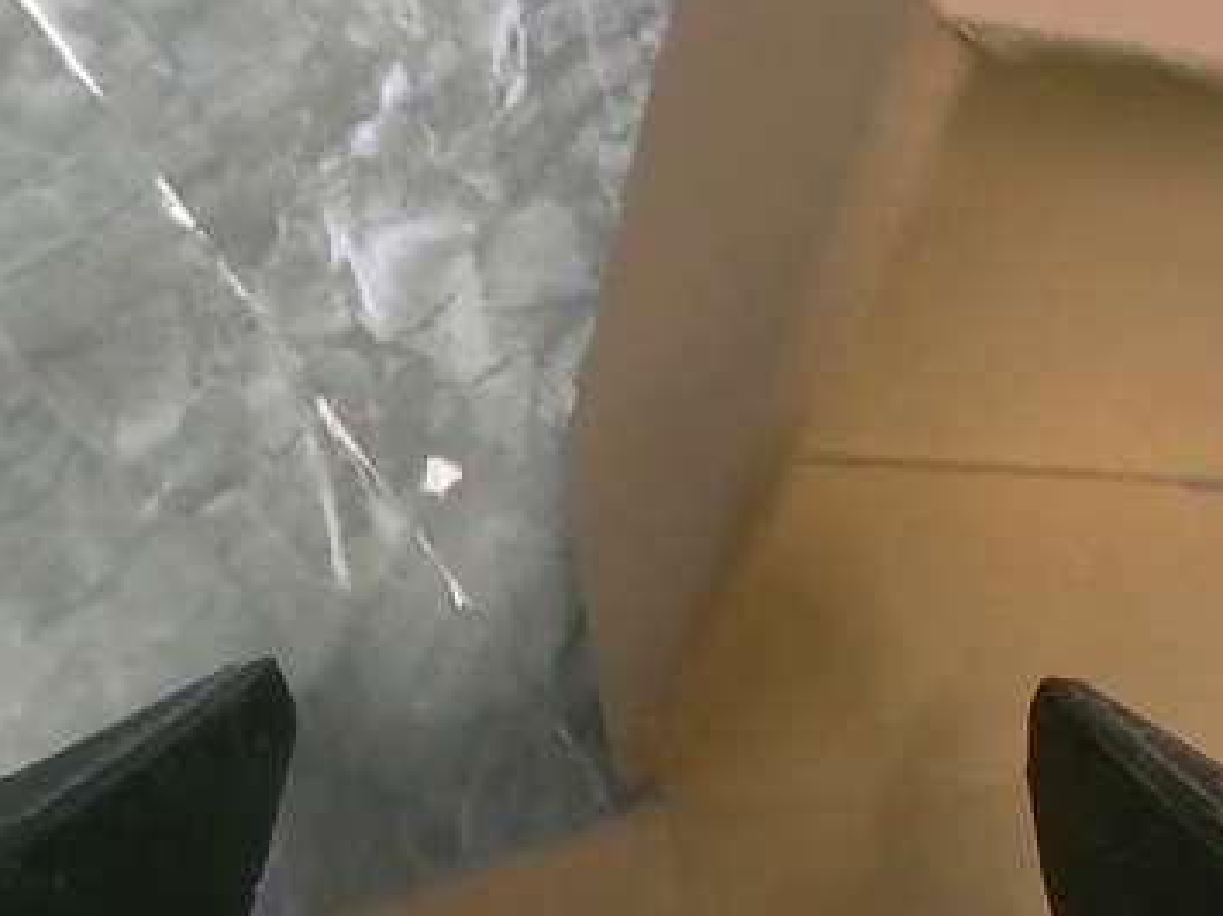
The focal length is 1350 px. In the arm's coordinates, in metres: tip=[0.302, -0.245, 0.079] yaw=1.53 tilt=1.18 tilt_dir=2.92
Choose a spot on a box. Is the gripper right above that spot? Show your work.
Box: pixel (1128, 194)
Spot straight below the gripper: (600, 724)
Gap right in the picture ≈ 0.061 m
Gap up in the picture ≈ 0.071 m
Picture right, in the arm's axes = (cos(yaw), sin(yaw)) = (cos(1.53), sin(1.53)) = (0.041, 0.999)
Picture up, in the arm's axes = (-sin(yaw), cos(yaw)) = (-0.999, 0.041)
Move = gap right * picture right + gap up * picture up = 0.061 * (0.041, 0.999) + 0.071 * (-0.999, 0.041) = (-0.068, 0.064) m
Goal = tip + move = (0.302, -0.245) + (-0.068, 0.064) = (0.234, -0.181) m
Length of the move = sqrt((-0.068)^2 + 0.064^2) = 0.093 m
Lined up (within 0.02 m)? 0.093 >= 0.02, so no
